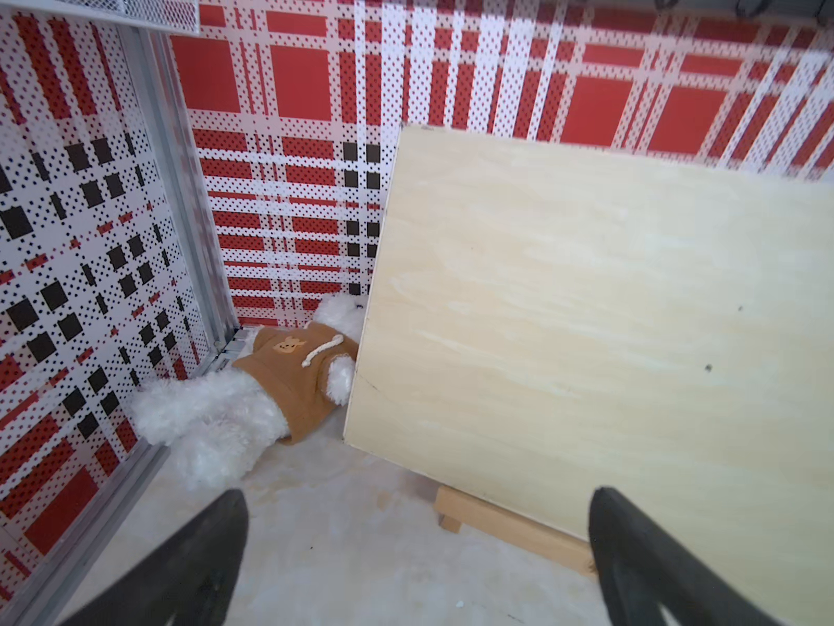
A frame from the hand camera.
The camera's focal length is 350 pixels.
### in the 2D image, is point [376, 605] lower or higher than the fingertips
lower

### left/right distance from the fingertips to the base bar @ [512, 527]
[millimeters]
right 83 millimeters

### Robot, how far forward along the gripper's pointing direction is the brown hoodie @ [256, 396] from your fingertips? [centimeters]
22.1 centimeters

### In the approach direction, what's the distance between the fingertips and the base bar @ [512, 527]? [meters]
0.129 meters

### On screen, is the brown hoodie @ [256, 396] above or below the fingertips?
above

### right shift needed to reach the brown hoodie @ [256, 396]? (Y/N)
N

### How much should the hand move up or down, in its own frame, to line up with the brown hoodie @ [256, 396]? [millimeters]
down 148 millimeters

